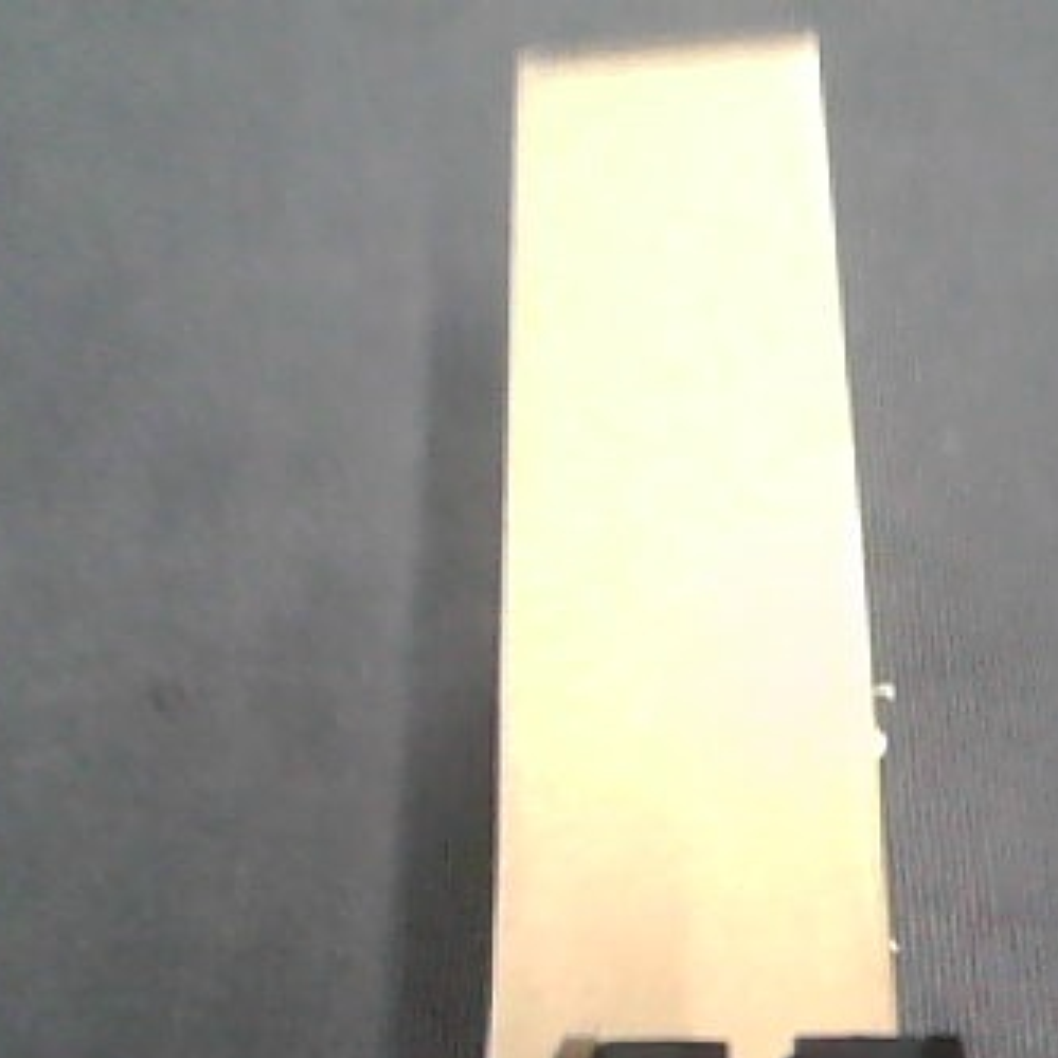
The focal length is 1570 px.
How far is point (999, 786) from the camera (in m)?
0.389
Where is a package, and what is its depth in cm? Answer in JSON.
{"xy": [681, 573], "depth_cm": 23.3}
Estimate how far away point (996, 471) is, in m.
0.428
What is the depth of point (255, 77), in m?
0.485
